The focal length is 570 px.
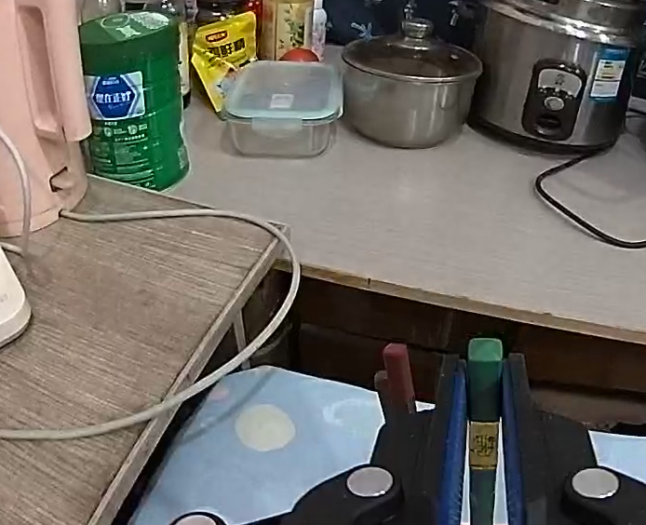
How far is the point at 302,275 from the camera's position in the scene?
1.834ft

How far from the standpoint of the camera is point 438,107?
2.296 feet

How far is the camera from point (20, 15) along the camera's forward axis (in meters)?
0.420

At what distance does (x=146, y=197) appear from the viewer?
58.0 centimetres

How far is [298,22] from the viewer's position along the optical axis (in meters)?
0.846

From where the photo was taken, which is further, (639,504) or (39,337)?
(39,337)

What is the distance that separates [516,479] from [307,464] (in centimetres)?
35.5

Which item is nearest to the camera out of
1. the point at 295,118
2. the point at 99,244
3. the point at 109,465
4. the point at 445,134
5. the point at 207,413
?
the point at 109,465

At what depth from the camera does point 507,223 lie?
0.596 metres

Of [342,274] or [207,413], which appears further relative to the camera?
[342,274]

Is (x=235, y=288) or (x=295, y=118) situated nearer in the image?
(x=235, y=288)

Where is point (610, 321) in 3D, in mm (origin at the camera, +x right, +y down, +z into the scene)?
(259, 58, 474)

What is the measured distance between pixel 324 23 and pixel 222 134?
1.082ft

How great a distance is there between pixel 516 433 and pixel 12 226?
55.0 centimetres

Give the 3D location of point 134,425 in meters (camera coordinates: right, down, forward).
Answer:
(-0.133, 0.109, 0.365)

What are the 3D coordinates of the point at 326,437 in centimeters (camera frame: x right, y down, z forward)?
(-0.2, 13.5, 43.3)

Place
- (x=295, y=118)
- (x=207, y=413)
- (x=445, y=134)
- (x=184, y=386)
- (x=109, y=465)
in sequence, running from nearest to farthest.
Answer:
1. (x=109, y=465)
2. (x=184, y=386)
3. (x=207, y=413)
4. (x=295, y=118)
5. (x=445, y=134)

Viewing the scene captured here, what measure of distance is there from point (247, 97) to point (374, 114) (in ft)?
0.544

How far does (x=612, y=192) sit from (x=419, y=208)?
0.857ft

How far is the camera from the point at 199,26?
77.8 centimetres

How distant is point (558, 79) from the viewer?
643mm

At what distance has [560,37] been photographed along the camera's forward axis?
61.8cm

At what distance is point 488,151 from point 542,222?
0.556ft
